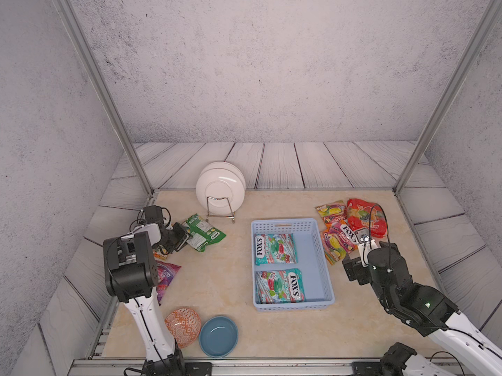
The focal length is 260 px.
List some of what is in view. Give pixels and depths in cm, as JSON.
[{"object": "teal Fox's mint bag", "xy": [275, 248], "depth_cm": 100.2}, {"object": "wire plate stand", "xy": [233, 218], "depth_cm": 110.3}, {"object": "white plate", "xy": [220, 186], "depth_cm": 103.2}]
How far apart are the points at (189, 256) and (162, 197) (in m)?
0.369
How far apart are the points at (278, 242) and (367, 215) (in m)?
0.380
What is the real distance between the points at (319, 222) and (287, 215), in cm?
14.0
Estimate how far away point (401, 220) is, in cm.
113.0
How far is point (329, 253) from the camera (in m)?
1.004
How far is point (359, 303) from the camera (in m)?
0.883
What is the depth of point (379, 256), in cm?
54.5
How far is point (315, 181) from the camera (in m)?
1.241
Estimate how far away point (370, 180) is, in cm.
124.1
